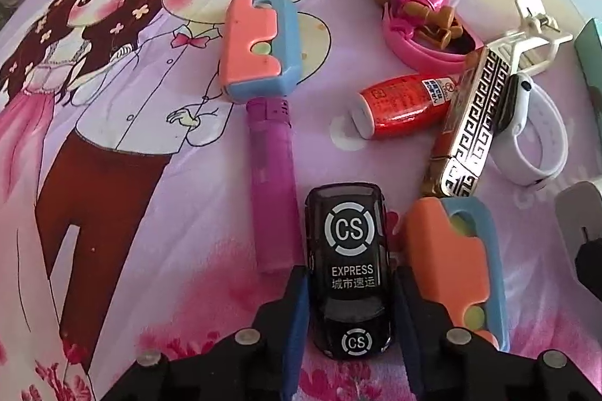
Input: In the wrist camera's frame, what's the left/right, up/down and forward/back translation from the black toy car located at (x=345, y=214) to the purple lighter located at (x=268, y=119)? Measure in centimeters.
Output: 3.5 left, then 4.2 up, then 2.6 forward
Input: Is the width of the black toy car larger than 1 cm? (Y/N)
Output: Y
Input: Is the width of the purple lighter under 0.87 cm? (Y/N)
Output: N
